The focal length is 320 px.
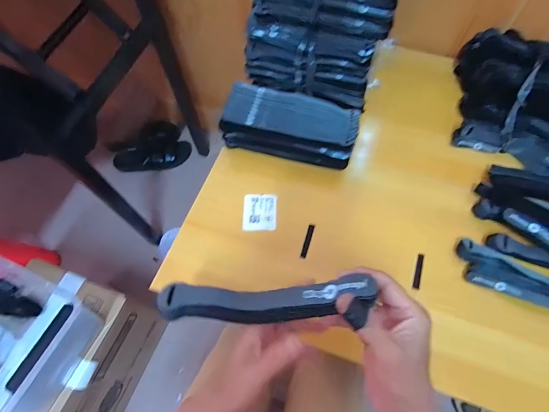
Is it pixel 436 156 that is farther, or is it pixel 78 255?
pixel 78 255

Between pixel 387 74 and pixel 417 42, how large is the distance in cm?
8.9

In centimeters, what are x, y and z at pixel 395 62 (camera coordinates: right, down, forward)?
(25.9, -30.5, 66.1)

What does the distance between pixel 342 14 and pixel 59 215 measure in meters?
1.044

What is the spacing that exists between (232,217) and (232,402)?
298 mm

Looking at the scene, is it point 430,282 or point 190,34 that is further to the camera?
point 190,34

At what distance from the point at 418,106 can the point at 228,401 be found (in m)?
0.648

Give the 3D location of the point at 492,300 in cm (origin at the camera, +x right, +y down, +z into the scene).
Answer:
(36.7, 15.8, 51.3)

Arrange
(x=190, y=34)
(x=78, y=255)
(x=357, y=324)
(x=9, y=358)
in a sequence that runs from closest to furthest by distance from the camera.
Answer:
(x=357, y=324) → (x=9, y=358) → (x=190, y=34) → (x=78, y=255)

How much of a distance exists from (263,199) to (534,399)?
0.484 metres

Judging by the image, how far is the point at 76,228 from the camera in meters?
1.046

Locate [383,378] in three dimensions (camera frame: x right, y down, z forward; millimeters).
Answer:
(85, 134, 242)

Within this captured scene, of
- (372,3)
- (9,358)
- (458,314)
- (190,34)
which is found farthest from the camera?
(190,34)

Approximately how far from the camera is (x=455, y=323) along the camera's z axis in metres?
0.543

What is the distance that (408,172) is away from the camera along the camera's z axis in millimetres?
677

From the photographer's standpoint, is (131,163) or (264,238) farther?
(131,163)

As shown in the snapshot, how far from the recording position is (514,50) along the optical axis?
0.490m

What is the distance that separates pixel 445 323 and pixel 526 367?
124mm

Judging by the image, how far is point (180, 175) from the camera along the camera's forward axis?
1.122 metres

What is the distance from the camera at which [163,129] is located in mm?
1116

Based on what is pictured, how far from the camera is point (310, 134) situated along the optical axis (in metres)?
0.469

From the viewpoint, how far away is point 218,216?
19.75 inches

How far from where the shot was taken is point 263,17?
1.594 ft
